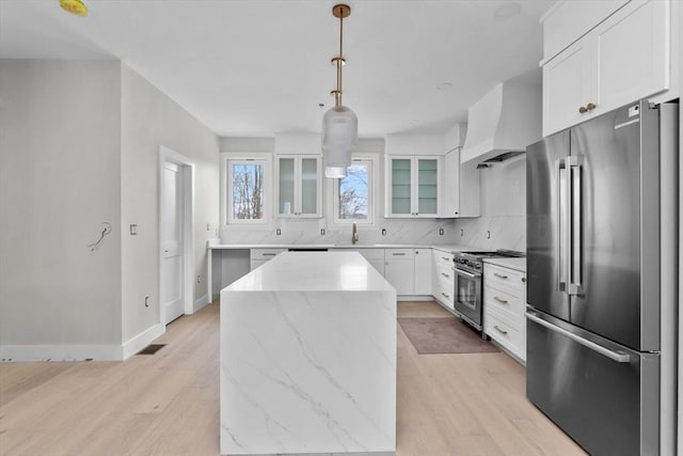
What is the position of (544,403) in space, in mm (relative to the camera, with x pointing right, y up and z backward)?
(1241, -1069, -2262)

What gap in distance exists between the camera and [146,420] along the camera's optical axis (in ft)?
7.29

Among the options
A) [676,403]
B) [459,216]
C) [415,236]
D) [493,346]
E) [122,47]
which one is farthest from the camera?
[415,236]

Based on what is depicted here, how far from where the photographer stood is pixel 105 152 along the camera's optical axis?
3.13 metres

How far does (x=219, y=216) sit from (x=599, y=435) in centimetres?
529

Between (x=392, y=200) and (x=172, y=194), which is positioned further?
(x=392, y=200)

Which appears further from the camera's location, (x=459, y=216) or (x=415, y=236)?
(x=415, y=236)

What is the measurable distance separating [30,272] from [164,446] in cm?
220

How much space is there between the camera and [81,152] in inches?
123

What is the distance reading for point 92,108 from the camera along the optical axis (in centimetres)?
313

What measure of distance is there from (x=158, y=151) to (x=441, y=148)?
386 cm

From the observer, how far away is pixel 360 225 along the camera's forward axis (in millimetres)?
5938

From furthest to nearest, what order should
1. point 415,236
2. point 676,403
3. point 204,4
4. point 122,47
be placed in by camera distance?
point 415,236 > point 122,47 > point 204,4 > point 676,403

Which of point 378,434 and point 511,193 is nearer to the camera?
point 378,434

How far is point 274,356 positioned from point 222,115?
3.73 metres

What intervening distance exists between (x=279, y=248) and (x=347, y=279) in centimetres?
326

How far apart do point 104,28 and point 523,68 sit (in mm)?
3301

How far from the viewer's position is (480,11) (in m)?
2.36

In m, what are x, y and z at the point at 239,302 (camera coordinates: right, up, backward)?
(-0.49, -0.36, -1.80)

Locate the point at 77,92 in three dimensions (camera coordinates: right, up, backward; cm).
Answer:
(-223, 115, -313)

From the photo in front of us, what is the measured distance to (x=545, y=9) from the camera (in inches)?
91.7

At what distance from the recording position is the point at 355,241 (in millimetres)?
5852

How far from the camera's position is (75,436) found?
81.2 inches
